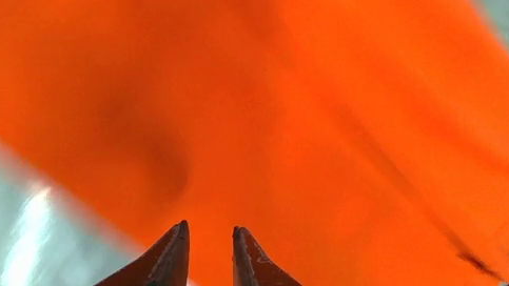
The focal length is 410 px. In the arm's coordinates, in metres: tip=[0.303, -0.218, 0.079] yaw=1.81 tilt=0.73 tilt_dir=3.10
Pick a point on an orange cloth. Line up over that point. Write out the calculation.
Orange cloth: at (306, 89)
Spot straight below the gripper: (184, 198)
Offset right in the image ≈ 0.064 m
Offset up in the image ≈ 0.055 m
Image right, in the arm's axes = (cos(yaw), sin(yaw)) = (cos(1.81), sin(1.81)) = (-0.237, 0.972)
Image up, in the arm's axes = (-sin(yaw), cos(yaw)) = (-0.972, -0.237)
Move = offset right * image right + offset up * image up = 0.064 * (-0.237, 0.972) + 0.055 * (-0.972, -0.237) = (-0.069, 0.049) m
Goal = tip + move = (0.303, -0.218) + (-0.069, 0.049) = (0.234, -0.169) m
Distance to move = sqrt((-0.069)^2 + 0.049^2) = 0.085 m
Lined up before the move (within 0.02 m)? 0.085 >= 0.02, so no
